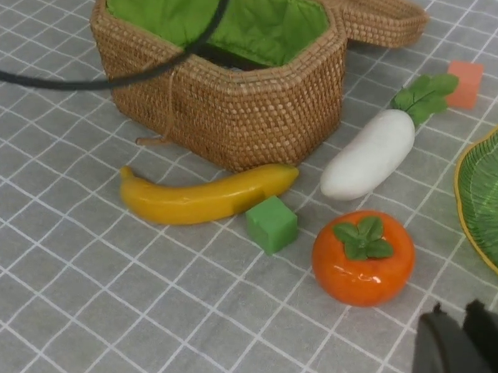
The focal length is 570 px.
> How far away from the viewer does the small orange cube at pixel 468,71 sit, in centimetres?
That's 62.8 centimetres.
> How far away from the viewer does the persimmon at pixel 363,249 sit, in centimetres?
That's 46.9 centimetres.
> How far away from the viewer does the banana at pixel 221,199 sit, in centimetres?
That's 54.8 centimetres.
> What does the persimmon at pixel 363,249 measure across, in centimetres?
8.3 centimetres, roughly.
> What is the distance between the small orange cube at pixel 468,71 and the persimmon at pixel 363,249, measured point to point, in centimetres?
It's about 28.9 centimetres.
